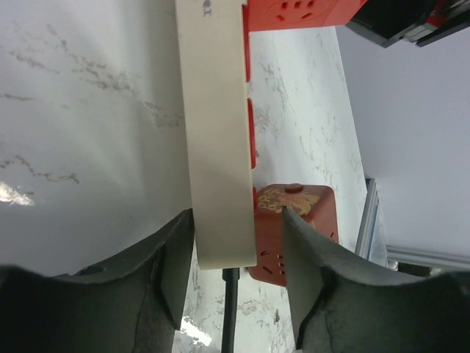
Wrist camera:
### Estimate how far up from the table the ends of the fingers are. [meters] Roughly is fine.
0.03 m

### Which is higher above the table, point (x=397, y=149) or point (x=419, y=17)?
point (x=419, y=17)

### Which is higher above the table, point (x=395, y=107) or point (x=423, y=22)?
point (x=423, y=22)

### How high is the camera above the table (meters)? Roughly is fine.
0.12 m

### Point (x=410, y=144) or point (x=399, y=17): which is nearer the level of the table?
point (x=410, y=144)

